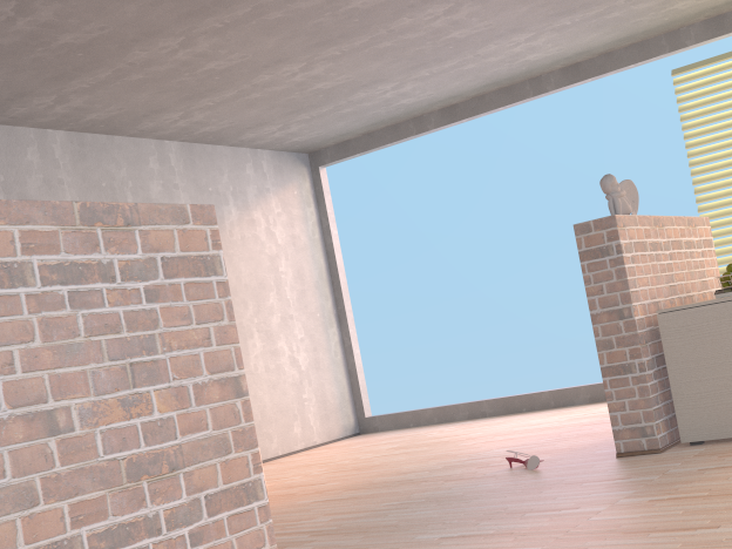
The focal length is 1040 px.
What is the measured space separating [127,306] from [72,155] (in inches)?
199

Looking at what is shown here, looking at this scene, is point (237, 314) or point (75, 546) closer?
point (75, 546)

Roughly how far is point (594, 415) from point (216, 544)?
4.84 meters

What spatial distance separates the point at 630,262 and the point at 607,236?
0.52 feet

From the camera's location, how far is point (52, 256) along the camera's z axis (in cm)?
202

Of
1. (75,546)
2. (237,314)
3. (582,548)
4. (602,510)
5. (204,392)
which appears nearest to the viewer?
(75,546)

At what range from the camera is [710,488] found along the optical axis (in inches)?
136

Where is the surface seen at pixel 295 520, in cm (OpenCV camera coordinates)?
(-31, 107, 450)

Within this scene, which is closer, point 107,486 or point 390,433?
point 107,486

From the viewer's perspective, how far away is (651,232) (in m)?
4.90

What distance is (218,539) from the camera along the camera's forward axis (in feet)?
7.31

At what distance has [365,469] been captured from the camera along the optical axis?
601cm

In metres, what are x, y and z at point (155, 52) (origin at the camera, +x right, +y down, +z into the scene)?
(-1.14, -1.19, 5.70)

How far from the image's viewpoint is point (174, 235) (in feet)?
7.57

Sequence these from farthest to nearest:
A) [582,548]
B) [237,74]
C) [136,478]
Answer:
[237,74], [582,548], [136,478]

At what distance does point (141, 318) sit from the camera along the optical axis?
2177 mm

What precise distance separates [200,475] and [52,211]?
636mm

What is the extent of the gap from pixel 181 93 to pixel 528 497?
12.2 feet

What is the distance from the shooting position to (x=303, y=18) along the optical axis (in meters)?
5.60

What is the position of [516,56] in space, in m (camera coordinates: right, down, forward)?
(1.03, -1.48, 7.19)

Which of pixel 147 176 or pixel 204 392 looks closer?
pixel 204 392

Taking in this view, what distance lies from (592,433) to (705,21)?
3.14m

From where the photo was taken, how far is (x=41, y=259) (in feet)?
6.56
